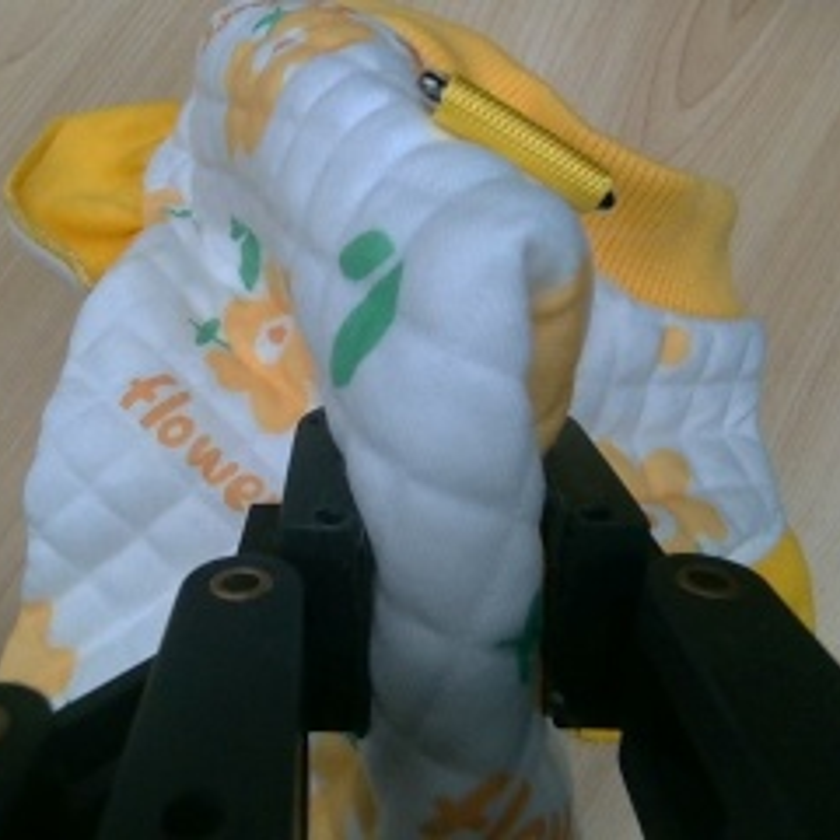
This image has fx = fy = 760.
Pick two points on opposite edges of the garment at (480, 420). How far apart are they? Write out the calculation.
True size ≈ 12.1 cm
Edges: (47, 420), (754, 420)
Size in pixels = 754 - 47 = 707 px
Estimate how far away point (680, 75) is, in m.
0.262
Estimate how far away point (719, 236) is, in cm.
12.4
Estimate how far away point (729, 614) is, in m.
0.067
